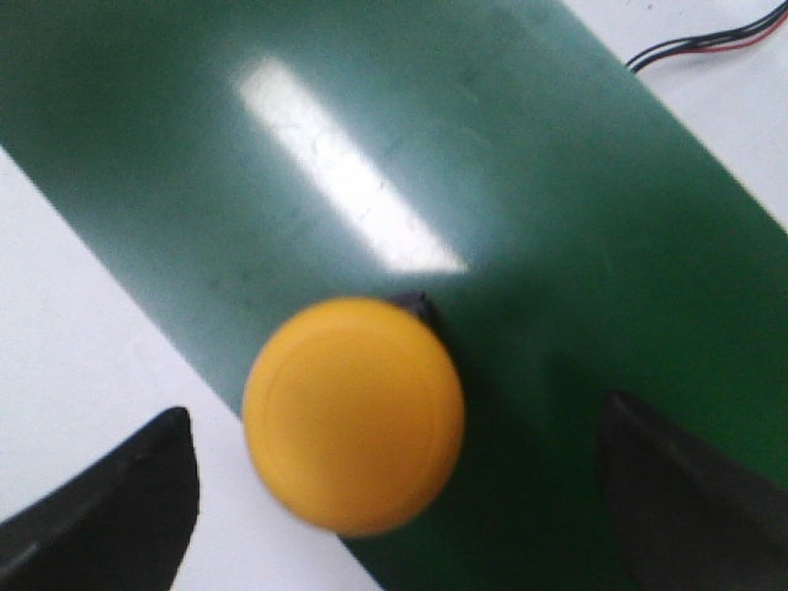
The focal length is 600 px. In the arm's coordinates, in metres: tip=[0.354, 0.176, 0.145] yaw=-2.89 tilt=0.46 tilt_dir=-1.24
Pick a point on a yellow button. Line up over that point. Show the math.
Yellow button: at (353, 409)
Spot straight below the gripper: (401, 447)
Gap right in the picture ≈ -0.007 m
Gap up in the picture ≈ 0.009 m
Picture right, in the arm's axes = (cos(yaw), sin(yaw)) = (cos(-2.89), sin(-2.89)) = (-0.969, -0.249)
Picture up, in the arm's axes = (-sin(yaw), cos(yaw)) = (0.249, -0.969)
Move = gap right × picture right + gap up × picture up = -0.007 × (-0.969, -0.249) + 0.009 × (0.249, -0.969) = (0.009, -0.007) m
New position = tip + move = (0.354, 0.176) + (0.009, -0.007) = (0.363, 0.169) m
Length of the move = √(0.009² + (-0.007)²) = 0.011 m
Lined up to begin with (within 0.02 m)? 0.011 < 0.02, so yes
